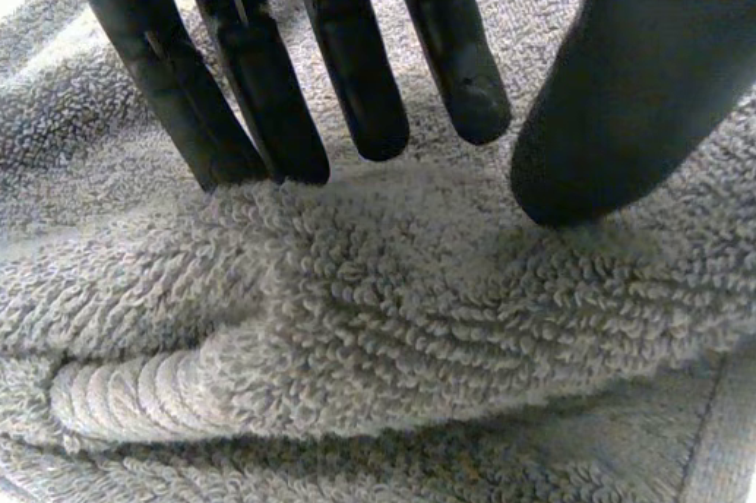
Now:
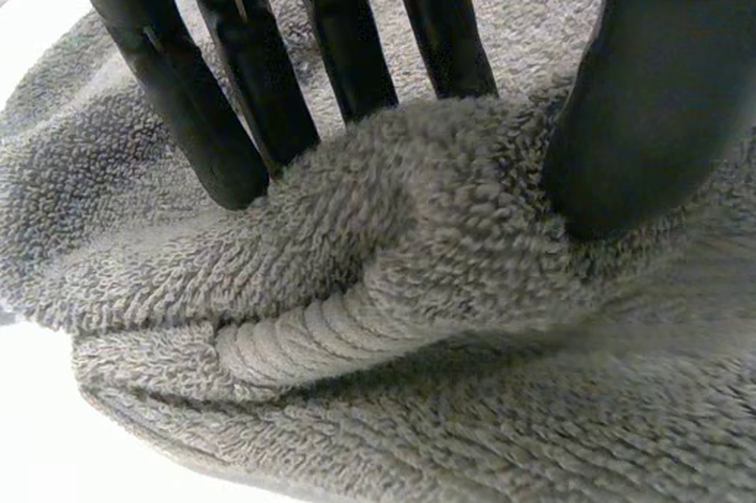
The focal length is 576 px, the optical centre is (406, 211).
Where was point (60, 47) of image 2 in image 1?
out of view
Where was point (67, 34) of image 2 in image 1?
[7, 17]
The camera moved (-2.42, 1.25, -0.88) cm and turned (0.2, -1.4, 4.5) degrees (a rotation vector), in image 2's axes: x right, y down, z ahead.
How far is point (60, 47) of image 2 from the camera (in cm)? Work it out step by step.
Match in image 1: out of view, so can't triangulate
Depth ≈ 32.1 cm
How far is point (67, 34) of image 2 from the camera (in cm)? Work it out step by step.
Match in image 1: (7, 17)
Lens distortion: small
Without the rotation = (7, 17) rotated by (-0.2, 1.4, -4.5) degrees = (14, 53)
Disparity in x = 14 − 67 = -53 px
Pixels from centre = 14 − 406 = -392 px
Depth = (focal length × move right − pixels from centre × move ahead) / disparity = (576 × (-2.42) − (-392) × (-0.88)) / (-53) = (-1393.92 − 344.96) / (-53) = -1738.88 / (-53) = 32.8 cm
